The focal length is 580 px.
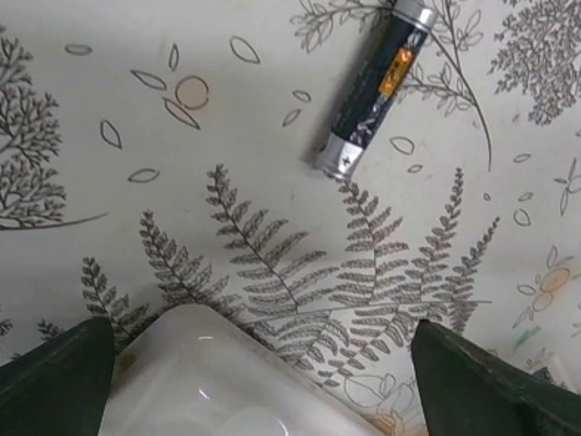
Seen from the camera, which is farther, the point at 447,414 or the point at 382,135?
the point at 382,135

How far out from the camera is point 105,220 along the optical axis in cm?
13.2

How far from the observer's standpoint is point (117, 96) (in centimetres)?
11.9

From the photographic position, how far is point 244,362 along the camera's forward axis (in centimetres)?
15.1

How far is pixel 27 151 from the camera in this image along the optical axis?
0.117m

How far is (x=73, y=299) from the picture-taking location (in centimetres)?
13.9

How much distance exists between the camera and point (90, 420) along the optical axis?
0.128 metres

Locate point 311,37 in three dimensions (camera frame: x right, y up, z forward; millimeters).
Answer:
(4, 39, 129)

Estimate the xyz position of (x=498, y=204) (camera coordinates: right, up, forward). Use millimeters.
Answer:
(64, 4, 181)

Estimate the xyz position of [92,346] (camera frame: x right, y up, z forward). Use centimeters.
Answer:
(-4.6, -3.0, 13.0)

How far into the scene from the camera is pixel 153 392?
141mm

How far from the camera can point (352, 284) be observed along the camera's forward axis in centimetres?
17.4

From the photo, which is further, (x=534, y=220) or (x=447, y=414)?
(x=534, y=220)

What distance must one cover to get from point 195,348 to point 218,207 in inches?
1.39

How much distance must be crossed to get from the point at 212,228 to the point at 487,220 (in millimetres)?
89

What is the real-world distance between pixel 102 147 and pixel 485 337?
0.159m

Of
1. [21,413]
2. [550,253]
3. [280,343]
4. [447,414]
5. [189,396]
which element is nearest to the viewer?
[21,413]

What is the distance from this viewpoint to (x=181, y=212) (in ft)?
0.454

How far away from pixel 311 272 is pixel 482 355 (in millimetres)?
60

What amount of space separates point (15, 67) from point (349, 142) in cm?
7.2

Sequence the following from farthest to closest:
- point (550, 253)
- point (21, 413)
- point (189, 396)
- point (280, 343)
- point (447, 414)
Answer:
point (550, 253) > point (280, 343) > point (189, 396) > point (447, 414) > point (21, 413)

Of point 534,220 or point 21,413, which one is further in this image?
point 534,220
